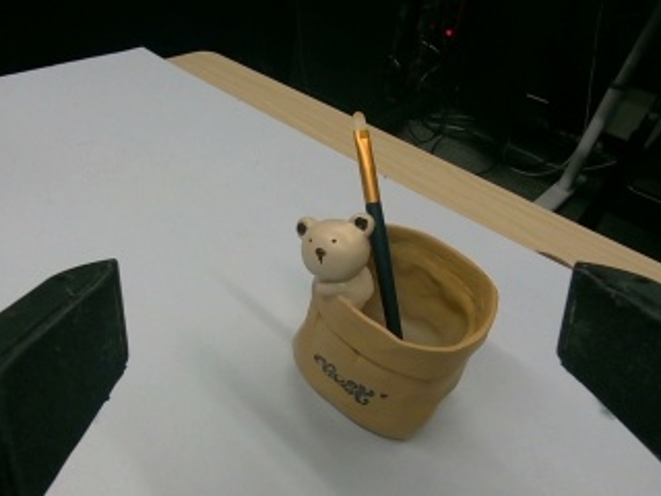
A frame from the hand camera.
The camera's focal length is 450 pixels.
> From the camera's point of view, which is nearer: the tan holder seen at (397, 350) or the point at (389, 65)?
tan holder seen at (397, 350)
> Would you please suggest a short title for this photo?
Bear-Decorated Pot Holding a Brush
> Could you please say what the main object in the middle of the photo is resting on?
It is resting on a white surface.
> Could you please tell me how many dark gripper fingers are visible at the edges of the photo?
There are two dark gripper fingers visible.
> Compare the depth of the paintbrush seen at (376, 238) and the point at (127, 286); which is closer to the camera?
paintbrush seen at (376, 238)
> What's the z-distance of the point at (114, 63) from the camera? I need it in millimetres. Just the number.
529
